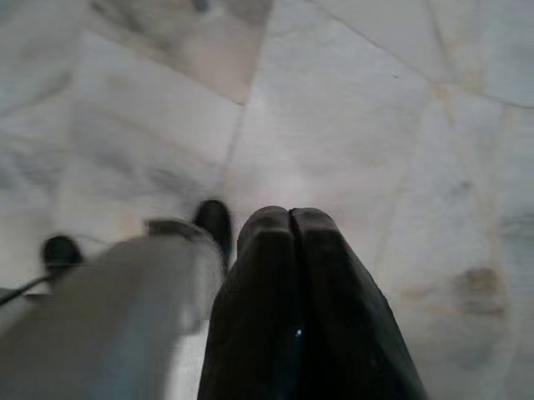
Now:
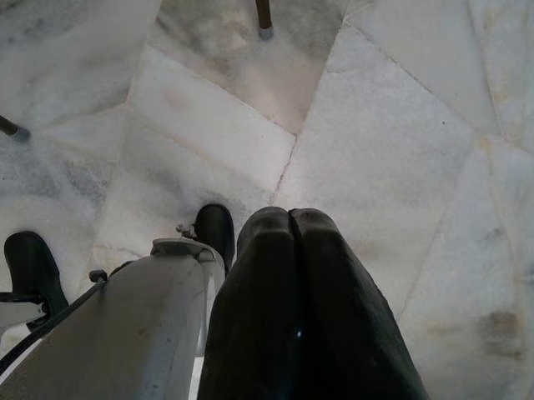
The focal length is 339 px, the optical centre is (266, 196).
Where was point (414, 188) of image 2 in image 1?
[371, 148]
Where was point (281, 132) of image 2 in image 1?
[227, 102]
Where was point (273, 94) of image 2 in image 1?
[215, 65]
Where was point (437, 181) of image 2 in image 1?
[395, 138]
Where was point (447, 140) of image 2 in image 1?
[402, 94]
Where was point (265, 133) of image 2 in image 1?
[211, 106]
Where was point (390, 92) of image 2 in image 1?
[336, 50]
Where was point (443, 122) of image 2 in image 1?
[395, 77]
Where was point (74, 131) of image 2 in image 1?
[20, 122]
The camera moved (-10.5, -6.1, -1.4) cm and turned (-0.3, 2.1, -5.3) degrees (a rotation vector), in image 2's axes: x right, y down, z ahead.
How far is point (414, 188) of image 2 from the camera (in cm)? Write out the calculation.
In image 1: (371, 148)
Lens distortion: small
With the camera's turn undone = (371, 148) rotated by (0.3, -2.1, 5.3) degrees = (362, 156)
Parallax in x = 362 - 414 = -52 px
Pixels from centre = 362 - 266 = 96 px
Depth = (focal length × move right - pixels from centre × move ahead) / parallax = (339 × (-10.5) - 96 × (-1.4)) / (-52) = (-3559.5 - (-134.4)) / (-52) = -3425.1 / (-52) = 65.9 cm
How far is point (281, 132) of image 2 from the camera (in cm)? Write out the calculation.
In image 1: (227, 102)
Lens distortion: small
With the camera's turn undone = (227, 102) rotated by (0.3, -2.1, 5.3) degrees = (223, 96)
Parallax in x = 223 - 281 = -58 px
Pixels from centre = 223 - 266 = -43 px
Depth = (focal length × move right - pixels from centre × move ahead) / parallax = (339 × (-10.5) - (-43) × (-1.4)) / (-58) = (-3559.5 - 60.2) / (-58) = -3619.7 / (-58) = 62.4 cm
